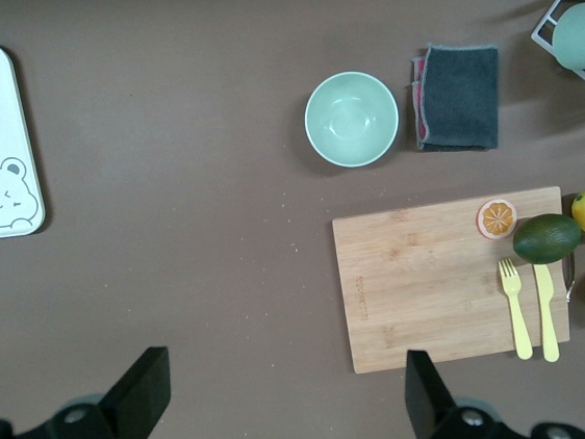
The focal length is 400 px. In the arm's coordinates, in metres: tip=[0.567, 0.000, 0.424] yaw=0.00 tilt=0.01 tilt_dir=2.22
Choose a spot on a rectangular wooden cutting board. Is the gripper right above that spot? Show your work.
Rectangular wooden cutting board: pixel (417, 267)
Where the gripper would land: (309, 222)
Offset right in the picture ≈ 0.156 m
Offset up in the picture ≈ -0.067 m
Picture right, in the arm's axes = (cos(yaw), sin(yaw)) = (cos(0.00), sin(0.00)) = (1.000, 0.000)
Picture up, in the arm's axes = (-sin(yaw), cos(yaw)) = (0.000, 1.000)
Move = offset right × picture right + offset up × picture up = 0.156 × (1.000, 0.000) + (-0.067) × (0.000, 1.000) = (0.156, -0.067) m
Target = tip + move = (0.567, 0.000) + (0.156, -0.067) = (0.723, -0.067) m
Length of the move = √(0.156² + (-0.067)²) = 0.170 m
Lined up (within 0.02 m)? 0.170 ≥ 0.02, so no
